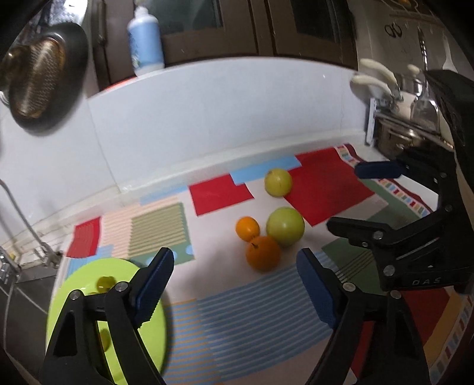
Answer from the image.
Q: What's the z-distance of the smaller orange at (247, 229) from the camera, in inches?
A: 9.2 in
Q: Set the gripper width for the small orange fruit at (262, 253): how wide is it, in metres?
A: 0.039 m
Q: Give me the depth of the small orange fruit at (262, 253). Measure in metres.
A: 0.190 m
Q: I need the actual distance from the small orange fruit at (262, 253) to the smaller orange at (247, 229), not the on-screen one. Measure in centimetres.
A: 5.0 cm
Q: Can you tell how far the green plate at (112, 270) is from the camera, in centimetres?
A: 20.2 cm
